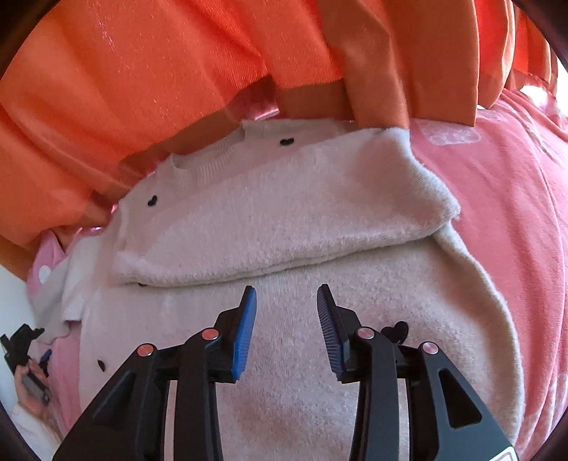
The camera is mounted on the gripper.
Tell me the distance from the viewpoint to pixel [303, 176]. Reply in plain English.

The camera is 24.2 cm from pixel [303, 176].

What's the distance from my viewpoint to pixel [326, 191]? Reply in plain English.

Close to 21.9 cm.

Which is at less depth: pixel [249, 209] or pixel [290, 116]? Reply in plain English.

Pretty sure it's pixel [249, 209].

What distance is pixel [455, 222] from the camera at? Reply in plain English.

Somewhere near 17.0 cm.

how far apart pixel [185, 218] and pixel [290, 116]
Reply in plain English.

About 21.0 cm.

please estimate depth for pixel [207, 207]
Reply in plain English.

26.5 cm from the camera.

